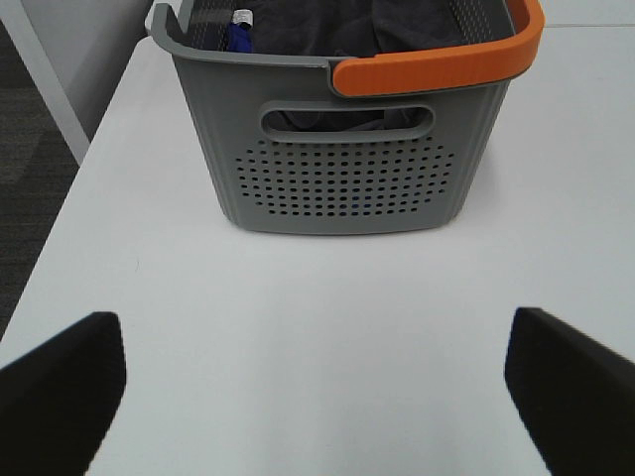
Input: Can you tell if the spot at pixel x=308, y=134 is more than 20 cm away from the camera? Format: JSON
Output: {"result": true}
Input: Depth reading at the spot at pixel x=231, y=144 (centimeters)? Round it. Format: JSON
Output: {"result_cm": 36}
Input: Is the spot at pixel x=565, y=45 less than 110 cm from the camera? Format: JSON
Output: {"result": true}
Input: Who's closer to the camera, the spot at pixel x=495, y=220 or the spot at pixel x=150, y=101? Format: JSON
Output: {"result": "spot at pixel x=495, y=220"}
Input: Of the spot at pixel x=190, y=388 and the spot at pixel x=543, y=54, which sits deeper in the scene? Format: JSON
Output: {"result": "spot at pixel x=543, y=54"}
Input: How far do you reckon the spot at pixel x=495, y=220 is from the spot at pixel x=308, y=134 (centimeters)? Round it. Format: JSON
Output: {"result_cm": 22}
